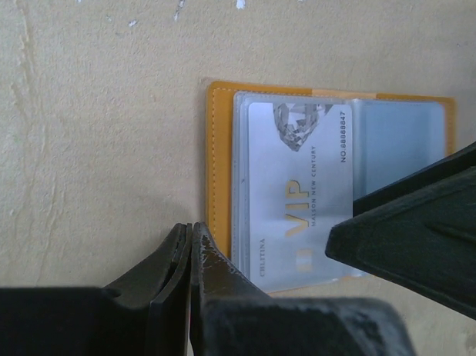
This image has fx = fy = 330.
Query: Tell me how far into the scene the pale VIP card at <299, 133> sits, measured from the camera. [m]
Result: Approximately 0.160 meters.
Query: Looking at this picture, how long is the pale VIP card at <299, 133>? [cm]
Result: Around 9.1 centimeters, longest side.
